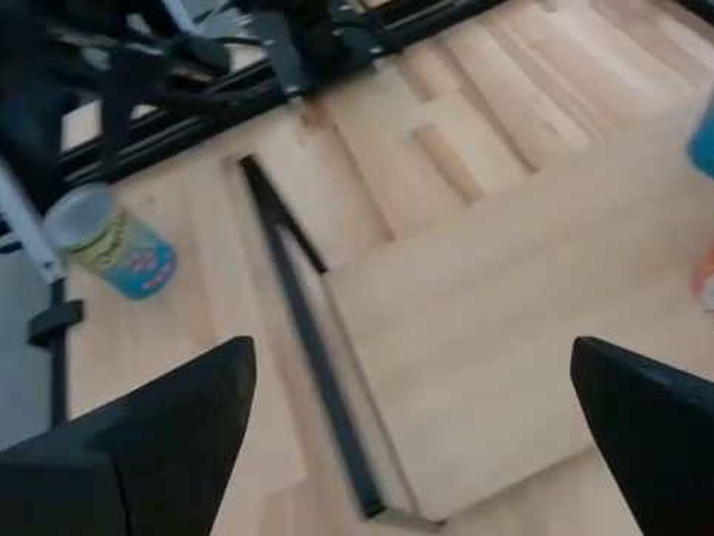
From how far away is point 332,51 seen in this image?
562 mm

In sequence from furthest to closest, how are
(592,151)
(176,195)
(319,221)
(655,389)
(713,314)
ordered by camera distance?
(176,195) → (319,221) → (592,151) → (713,314) → (655,389)

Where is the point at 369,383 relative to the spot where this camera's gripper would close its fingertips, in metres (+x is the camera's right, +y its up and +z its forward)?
(-0.006, -0.060, 0.225)

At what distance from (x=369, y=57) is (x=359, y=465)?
0.495 metres

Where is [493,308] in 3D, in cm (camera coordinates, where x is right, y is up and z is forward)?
(9.7, -2.9, 33.8)

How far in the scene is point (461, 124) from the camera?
0.492 metres

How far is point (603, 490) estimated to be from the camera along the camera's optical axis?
30.2 cm

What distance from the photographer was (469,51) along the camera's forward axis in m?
0.548

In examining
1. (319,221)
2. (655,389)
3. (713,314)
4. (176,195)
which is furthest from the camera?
(176,195)

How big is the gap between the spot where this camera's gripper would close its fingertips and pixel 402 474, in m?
0.219

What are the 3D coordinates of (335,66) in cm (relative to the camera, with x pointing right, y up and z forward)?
(-2.4, 23.5, 56.4)

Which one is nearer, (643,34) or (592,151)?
(592,151)

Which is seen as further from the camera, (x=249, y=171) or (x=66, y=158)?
(x=66, y=158)

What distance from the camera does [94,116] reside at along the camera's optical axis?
2.172 ft

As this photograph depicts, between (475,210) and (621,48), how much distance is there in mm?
278

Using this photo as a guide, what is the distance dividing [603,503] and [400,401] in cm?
14.4

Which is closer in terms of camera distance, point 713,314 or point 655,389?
point 655,389

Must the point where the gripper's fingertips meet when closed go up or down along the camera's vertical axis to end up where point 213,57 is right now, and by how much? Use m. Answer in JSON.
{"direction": "up", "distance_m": 0.160}

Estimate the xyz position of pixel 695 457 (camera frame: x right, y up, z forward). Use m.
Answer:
(0.051, -0.029, 0.070)

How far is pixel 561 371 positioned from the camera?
0.996ft

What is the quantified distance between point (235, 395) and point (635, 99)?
1.632ft

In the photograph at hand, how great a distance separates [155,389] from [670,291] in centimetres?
33.6

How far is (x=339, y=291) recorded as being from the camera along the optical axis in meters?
0.379

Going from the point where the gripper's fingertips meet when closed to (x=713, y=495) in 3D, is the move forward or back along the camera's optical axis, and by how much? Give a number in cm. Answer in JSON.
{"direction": "back", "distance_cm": 4.2}

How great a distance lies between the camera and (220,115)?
0.576 m

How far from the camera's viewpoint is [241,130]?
57.9 centimetres

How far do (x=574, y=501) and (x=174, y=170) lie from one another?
51.7cm
